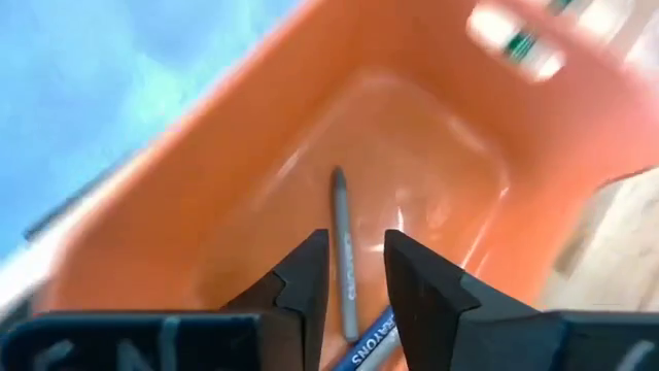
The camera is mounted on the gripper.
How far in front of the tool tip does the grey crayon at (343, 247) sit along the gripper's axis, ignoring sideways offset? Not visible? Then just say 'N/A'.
55 mm
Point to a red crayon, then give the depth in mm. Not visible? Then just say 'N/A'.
N/A
